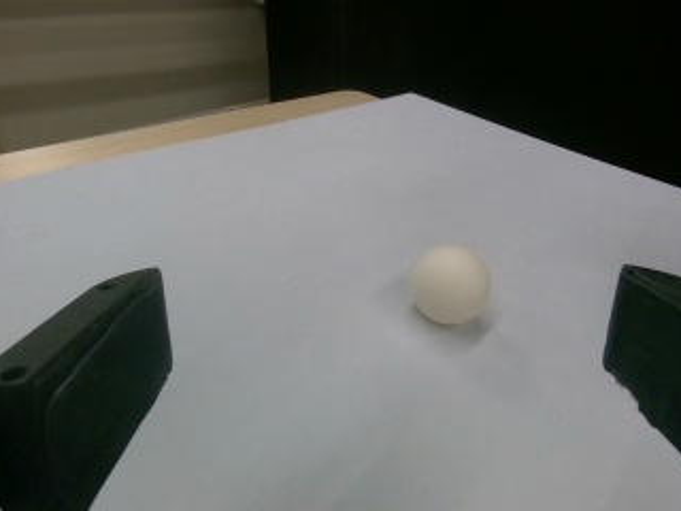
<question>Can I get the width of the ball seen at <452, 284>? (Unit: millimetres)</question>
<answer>39 millimetres</answer>
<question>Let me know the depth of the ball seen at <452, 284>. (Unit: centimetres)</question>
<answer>21.9 centimetres</answer>
